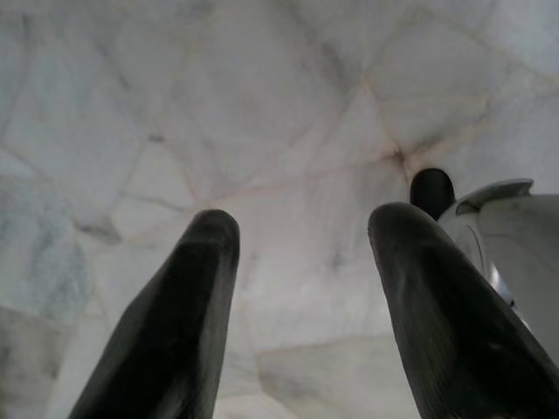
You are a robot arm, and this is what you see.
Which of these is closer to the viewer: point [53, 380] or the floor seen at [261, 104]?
The floor seen at [261, 104]
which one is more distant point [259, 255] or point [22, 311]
Point [22, 311]
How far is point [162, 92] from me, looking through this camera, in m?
Around 0.730 m
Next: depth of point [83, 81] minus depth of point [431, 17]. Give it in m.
Around 0.208 m
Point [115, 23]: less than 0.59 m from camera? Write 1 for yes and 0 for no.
0
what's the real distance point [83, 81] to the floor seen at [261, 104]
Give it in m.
Around 0.444 m
